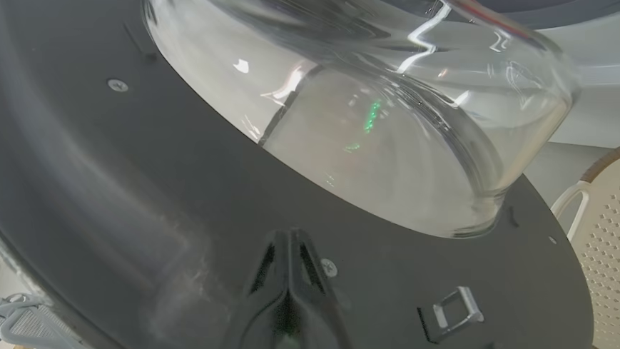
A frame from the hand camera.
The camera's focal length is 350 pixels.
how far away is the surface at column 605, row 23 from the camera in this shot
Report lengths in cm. 31.3 centimetres
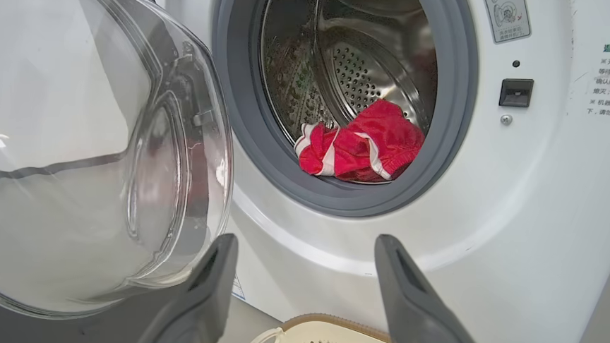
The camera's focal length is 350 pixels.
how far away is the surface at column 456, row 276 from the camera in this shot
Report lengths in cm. 36.7 centimetres
